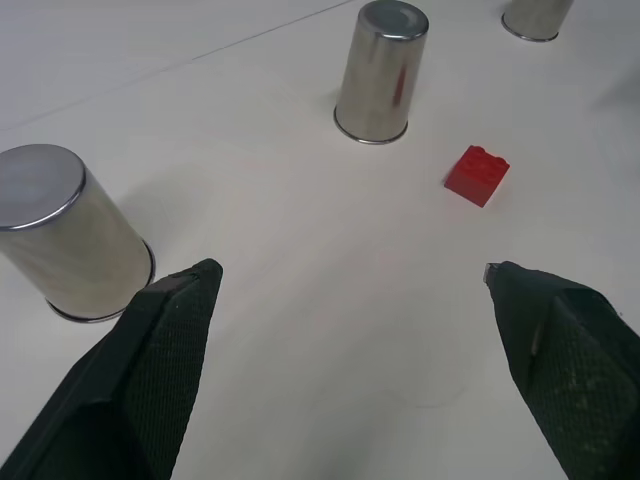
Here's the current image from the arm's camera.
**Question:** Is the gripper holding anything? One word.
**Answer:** No

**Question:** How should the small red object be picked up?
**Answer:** Close the jaws gently on two opposite sides and lift it straight up.

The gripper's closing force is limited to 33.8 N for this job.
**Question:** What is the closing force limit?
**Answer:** 33.8 N

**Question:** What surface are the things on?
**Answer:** A smooth white tabletop

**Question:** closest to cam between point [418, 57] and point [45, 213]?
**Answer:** point [45, 213]

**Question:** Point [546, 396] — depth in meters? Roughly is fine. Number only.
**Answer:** 0.07

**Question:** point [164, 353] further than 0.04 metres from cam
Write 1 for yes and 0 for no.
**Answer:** 1

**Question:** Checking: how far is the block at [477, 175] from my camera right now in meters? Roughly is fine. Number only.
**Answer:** 0.27

